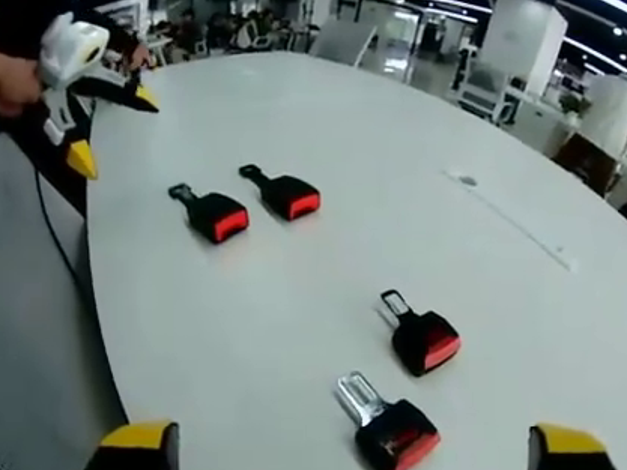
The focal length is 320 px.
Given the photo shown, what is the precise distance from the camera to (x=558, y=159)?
6.256 feet

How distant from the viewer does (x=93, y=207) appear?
1.289ft

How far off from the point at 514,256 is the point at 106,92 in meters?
0.578

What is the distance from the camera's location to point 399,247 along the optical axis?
0.366 m

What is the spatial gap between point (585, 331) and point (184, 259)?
0.499 m

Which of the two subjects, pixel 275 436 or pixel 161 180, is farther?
pixel 161 180

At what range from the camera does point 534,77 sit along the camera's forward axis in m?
3.232

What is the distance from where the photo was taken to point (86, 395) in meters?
0.199

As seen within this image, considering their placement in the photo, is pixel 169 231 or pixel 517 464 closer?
pixel 517 464

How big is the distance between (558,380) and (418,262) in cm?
21.1

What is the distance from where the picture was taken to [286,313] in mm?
281

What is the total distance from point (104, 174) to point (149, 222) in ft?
0.691

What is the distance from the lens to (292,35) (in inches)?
183.26

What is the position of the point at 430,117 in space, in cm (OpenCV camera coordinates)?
(33.3, -35.8, 85.4)

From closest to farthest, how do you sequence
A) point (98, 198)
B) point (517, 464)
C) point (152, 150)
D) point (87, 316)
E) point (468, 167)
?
1. point (517, 464)
2. point (87, 316)
3. point (98, 198)
4. point (152, 150)
5. point (468, 167)

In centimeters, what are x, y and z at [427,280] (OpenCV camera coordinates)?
(12.4, 4.7, 32.8)

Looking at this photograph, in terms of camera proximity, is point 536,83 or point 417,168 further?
point 536,83

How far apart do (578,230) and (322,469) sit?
25.27 inches

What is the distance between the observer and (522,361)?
0.251 m

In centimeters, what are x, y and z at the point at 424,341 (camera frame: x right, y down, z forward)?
(8.9, 8.4, 23.4)

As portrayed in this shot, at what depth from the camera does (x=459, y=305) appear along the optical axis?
303 millimetres

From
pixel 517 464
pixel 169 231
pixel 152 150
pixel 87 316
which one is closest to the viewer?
pixel 517 464

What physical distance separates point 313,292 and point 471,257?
0.211m
